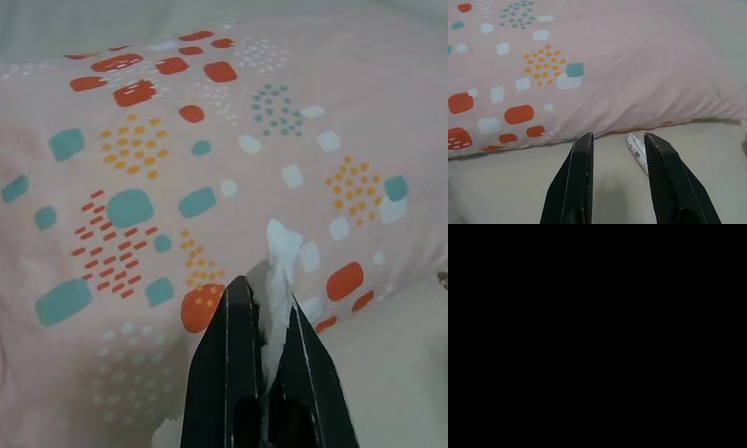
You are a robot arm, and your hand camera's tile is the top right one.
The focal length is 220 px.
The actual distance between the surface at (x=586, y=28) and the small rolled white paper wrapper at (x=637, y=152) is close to 7.9 inches.
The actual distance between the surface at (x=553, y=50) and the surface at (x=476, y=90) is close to 4.4 inches.
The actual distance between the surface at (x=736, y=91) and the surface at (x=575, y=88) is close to 10.4 inches.
